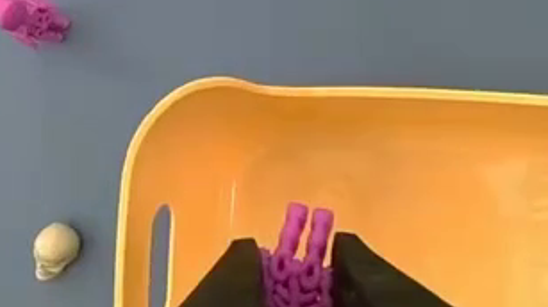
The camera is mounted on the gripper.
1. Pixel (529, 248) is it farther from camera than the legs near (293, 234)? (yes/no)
Yes
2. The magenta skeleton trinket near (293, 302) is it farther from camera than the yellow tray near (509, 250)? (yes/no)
No
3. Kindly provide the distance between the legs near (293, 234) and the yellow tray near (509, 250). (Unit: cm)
About 9.7 centimeters
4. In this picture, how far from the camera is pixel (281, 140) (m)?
About 0.188 meters
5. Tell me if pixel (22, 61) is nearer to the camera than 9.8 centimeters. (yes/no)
No
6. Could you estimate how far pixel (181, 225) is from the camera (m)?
About 0.168 meters
